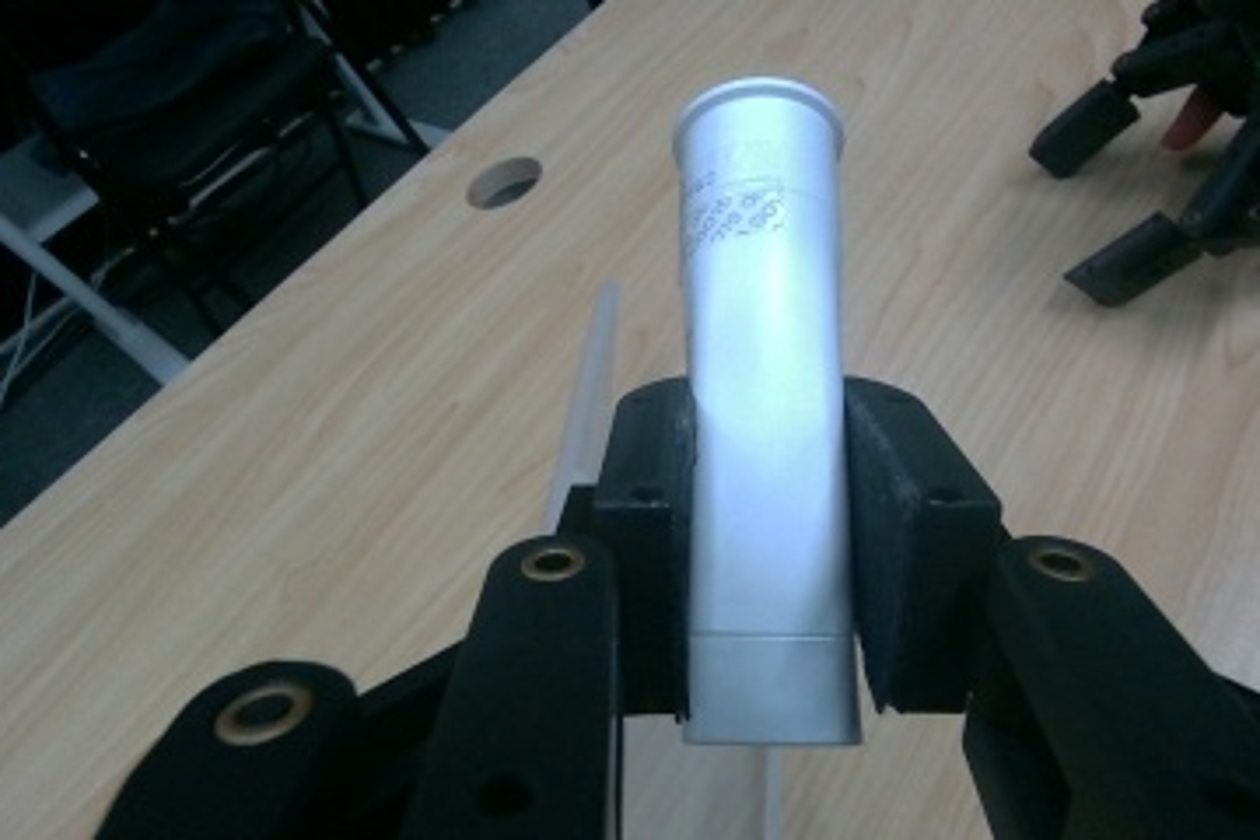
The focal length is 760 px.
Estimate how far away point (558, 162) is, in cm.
46.1
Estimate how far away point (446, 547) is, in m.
0.31
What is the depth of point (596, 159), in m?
0.45
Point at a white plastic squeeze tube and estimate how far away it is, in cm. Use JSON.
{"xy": [771, 680], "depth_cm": 8.9}
